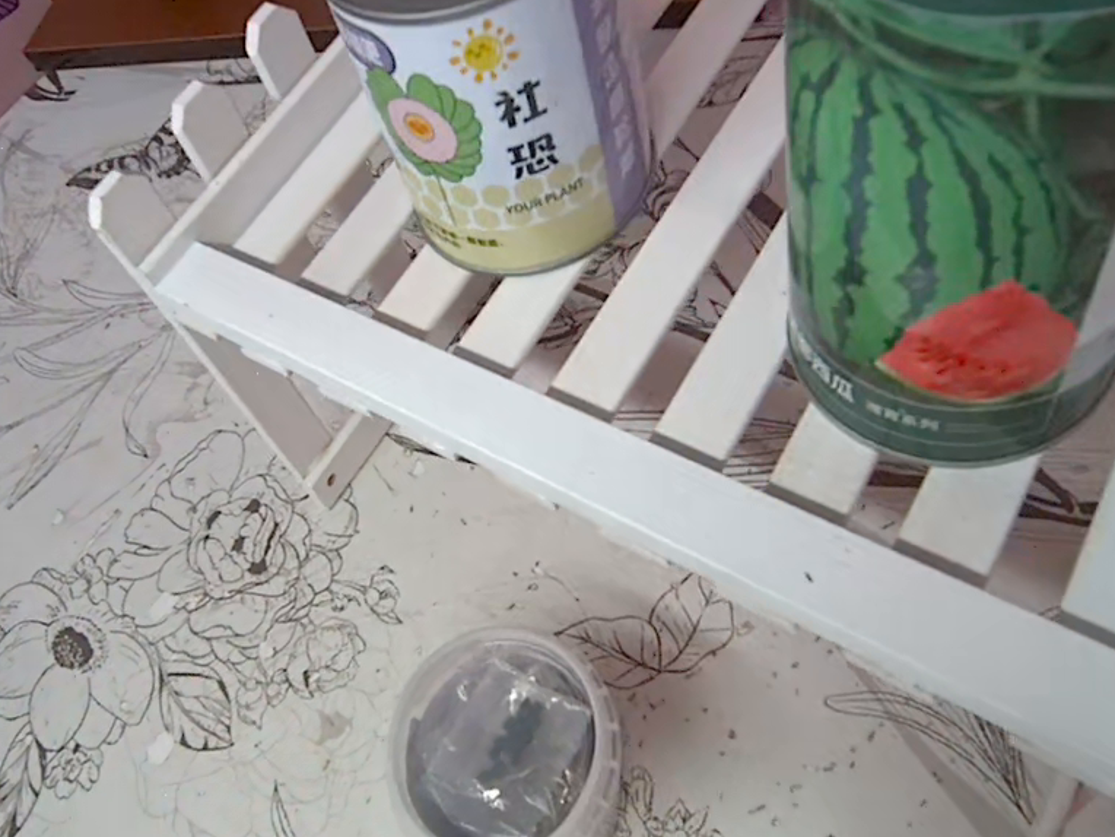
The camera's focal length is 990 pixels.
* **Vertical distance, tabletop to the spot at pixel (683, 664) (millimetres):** 0
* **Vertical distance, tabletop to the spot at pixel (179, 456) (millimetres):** 0
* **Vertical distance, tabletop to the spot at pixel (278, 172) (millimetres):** 139
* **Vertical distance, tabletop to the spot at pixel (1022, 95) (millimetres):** 231
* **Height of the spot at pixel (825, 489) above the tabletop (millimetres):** 133
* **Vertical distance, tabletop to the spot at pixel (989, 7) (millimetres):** 245
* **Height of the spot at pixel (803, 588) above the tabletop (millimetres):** 142
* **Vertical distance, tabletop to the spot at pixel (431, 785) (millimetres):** 62
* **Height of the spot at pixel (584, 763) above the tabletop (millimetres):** 59
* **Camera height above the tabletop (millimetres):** 341
